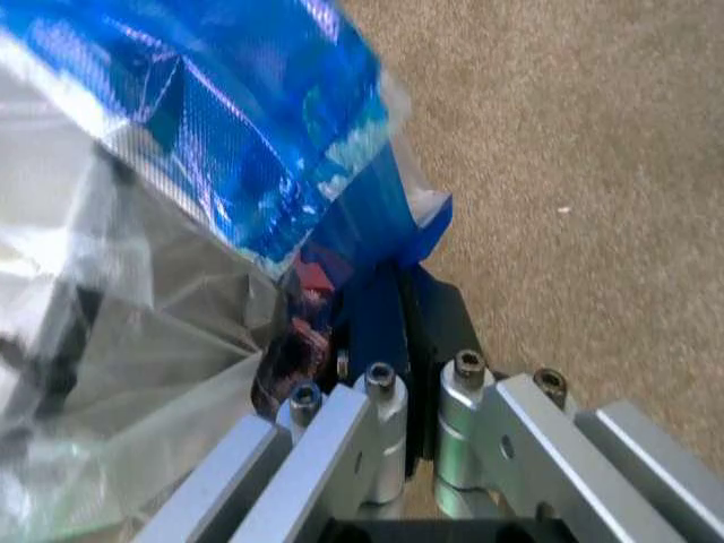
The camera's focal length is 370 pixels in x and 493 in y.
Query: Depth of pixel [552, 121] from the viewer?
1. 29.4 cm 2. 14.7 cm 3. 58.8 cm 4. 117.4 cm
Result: 1. 29.4 cm
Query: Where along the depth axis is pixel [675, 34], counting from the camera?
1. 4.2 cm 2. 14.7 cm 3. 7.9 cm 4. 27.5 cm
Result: 4. 27.5 cm
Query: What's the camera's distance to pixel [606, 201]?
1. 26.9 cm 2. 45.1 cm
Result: 1. 26.9 cm
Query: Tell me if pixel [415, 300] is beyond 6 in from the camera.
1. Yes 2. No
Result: 2. No
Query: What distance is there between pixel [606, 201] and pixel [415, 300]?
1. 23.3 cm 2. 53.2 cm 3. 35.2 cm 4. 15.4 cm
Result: 1. 23.3 cm
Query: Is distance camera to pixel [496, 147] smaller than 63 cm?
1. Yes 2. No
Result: 1. Yes
